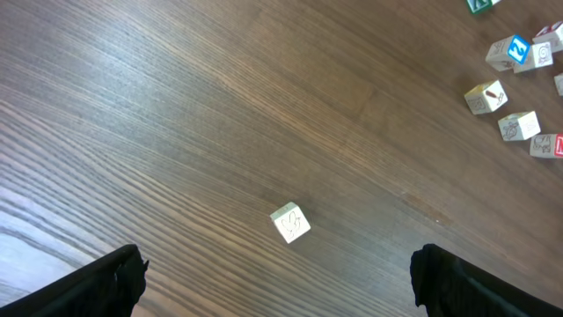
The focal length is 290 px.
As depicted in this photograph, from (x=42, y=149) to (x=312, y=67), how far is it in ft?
0.96

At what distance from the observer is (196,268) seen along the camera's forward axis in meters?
0.31

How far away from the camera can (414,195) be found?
368mm

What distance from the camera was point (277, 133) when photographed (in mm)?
327

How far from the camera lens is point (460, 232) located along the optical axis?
1.265 ft

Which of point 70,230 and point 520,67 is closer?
point 70,230

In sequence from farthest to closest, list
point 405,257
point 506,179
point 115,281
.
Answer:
1. point 506,179
2. point 405,257
3. point 115,281

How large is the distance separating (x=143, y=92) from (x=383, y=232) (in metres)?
0.32

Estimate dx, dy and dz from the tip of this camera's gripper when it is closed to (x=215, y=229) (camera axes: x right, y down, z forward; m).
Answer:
(-0.072, 0.043, 0.219)

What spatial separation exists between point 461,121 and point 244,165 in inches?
11.71

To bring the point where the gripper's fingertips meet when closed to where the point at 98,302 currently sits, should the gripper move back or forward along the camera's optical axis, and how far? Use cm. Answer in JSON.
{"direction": "back", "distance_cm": 2.1}

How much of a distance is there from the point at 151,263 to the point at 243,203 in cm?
11.4

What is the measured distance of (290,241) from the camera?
0.992 feet

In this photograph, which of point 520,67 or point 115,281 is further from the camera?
point 520,67

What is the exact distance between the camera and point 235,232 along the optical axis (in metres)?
0.32

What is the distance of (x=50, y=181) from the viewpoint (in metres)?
0.28

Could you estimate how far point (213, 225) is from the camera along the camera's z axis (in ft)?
1.03

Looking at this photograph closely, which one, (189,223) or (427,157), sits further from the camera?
(427,157)

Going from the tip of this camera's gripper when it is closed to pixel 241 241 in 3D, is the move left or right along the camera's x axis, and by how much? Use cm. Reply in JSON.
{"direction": "left", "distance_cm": 4.5}

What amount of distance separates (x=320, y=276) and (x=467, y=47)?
0.36 m

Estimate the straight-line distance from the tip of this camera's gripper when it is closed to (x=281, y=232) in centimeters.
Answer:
20.9

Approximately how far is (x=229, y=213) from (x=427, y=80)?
0.991 feet

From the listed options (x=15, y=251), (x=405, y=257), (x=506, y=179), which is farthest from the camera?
(x=506, y=179)

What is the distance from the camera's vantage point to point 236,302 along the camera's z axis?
1.052ft

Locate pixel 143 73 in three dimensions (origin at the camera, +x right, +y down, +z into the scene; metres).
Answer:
(-0.143, -0.089, 0.295)

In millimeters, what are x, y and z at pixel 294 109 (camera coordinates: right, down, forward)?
(14, -57, 331)

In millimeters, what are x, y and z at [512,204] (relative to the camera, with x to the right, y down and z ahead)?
(330, 65, 405)
